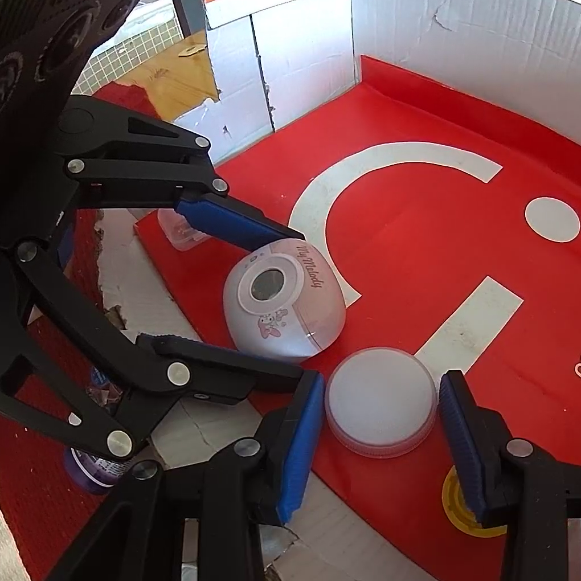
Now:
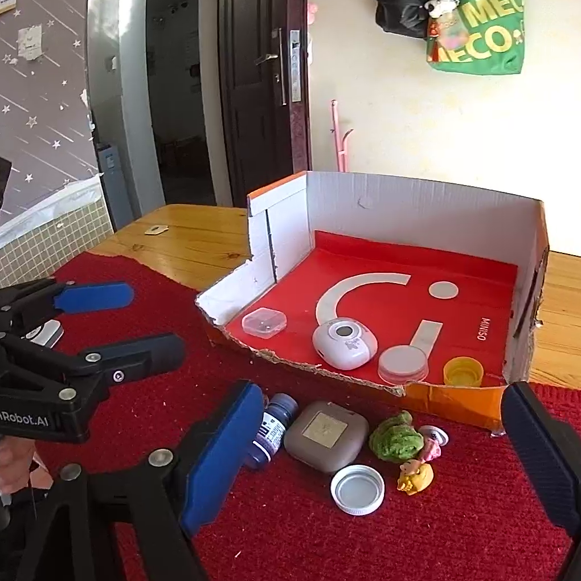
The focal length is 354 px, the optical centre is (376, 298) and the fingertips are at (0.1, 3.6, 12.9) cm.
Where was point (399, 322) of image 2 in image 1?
[437, 268]
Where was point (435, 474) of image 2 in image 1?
out of view
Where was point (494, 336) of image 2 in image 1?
out of view
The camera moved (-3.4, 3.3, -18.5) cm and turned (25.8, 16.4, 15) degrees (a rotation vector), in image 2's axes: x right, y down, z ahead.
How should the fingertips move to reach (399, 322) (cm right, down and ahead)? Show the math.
Match in image 1: (437, 268)
Lens distortion: small
Corrected for the turn = (437, 268) rotated by (-25.8, -16.4, -15) degrees = (347, 430)
Parallax in y = 430 - 322 = 108 px
Pixels from centre = 430 - 298 = 132 px
Depth = (focal length * move down - pixels from centre * move ahead) / parallax = (354 * 3.3 - 132 * (-18.5)) / 108 = (1168.2 - (-2442)) / 108 = 3610.2 / 108 = 33.4 cm
Right of the camera = (x - centre x) * depth / focal length = (399 - 376) * 33.4 / 354 = 2.2 cm
Down from the camera = (y - centre y) * depth / focal length = (322 - 298) * 33.4 / 354 = 2.3 cm
Offset = (right, down, depth) - fingertips = (2.2, 2.3, 33.4) - (0.1, 3.6, 12.9) = (2.1, -1.3, 20.5) cm
Between the fingers? no
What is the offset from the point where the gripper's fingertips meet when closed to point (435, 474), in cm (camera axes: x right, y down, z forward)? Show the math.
Match in image 1: out of view, so can't triangulate
Depth by eye ~ 20.8 cm
Right of the camera ~ 3.9 cm
Down from the camera ~ 11.5 cm
Offset = (right, down, depth) - fingertips = (3.9, 11.5, 20.8) - (0.1, 3.6, 12.9) = (3.8, 7.9, 7.9) cm
Between the fingers? no
